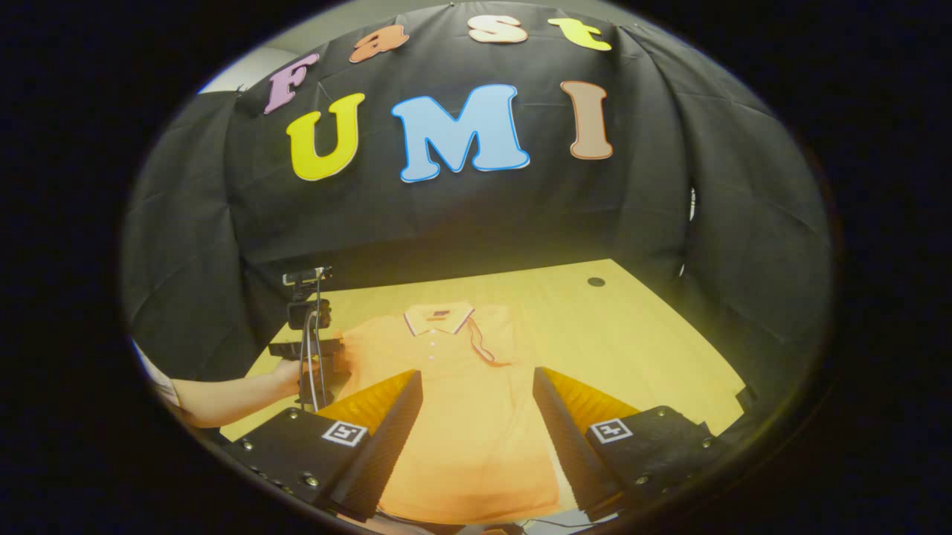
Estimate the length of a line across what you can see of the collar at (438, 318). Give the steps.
Physical span ≈ 15.2 cm
Edges: (406, 321), (469, 316)
Span in pixels = √((469 − 406)² + (321 − 316)²) = 63 px
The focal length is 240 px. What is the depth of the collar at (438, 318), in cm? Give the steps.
Depth = focal length × physical span ÷ span in pixels = 240 × 15.2 ÷ 63 = 57.9 cm
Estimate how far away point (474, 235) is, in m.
0.681
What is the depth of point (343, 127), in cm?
49.6
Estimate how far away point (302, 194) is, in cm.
58.5
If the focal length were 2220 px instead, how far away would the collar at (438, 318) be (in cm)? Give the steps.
Depth = focal length × physical span ÷ span in pixels = 2220 × 15.2 ÷ 63 = 535.6 cm
